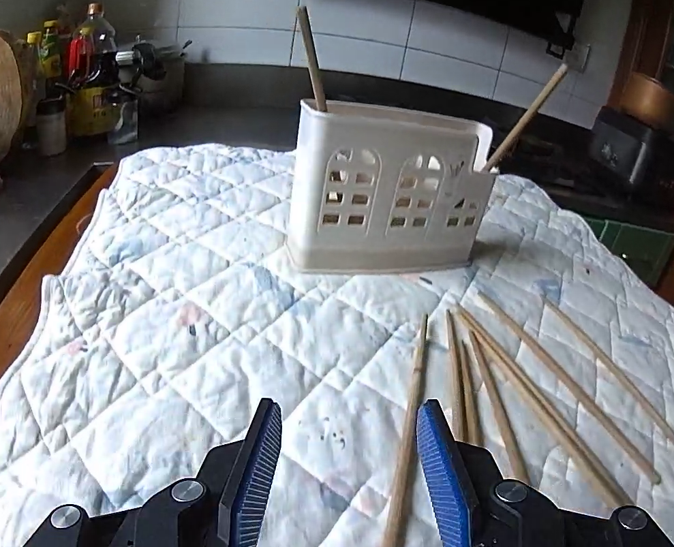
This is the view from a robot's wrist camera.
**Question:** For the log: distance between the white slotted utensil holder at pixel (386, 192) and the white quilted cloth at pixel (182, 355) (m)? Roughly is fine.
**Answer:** 0.21

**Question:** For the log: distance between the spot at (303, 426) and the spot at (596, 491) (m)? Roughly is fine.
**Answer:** 0.19

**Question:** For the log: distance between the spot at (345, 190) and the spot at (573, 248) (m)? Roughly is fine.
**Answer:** 0.38

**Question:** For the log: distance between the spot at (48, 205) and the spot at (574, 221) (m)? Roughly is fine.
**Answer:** 0.79

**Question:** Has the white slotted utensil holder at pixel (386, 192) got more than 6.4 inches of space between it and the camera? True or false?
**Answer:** True.

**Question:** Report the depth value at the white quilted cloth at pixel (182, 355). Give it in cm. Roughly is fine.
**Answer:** 27

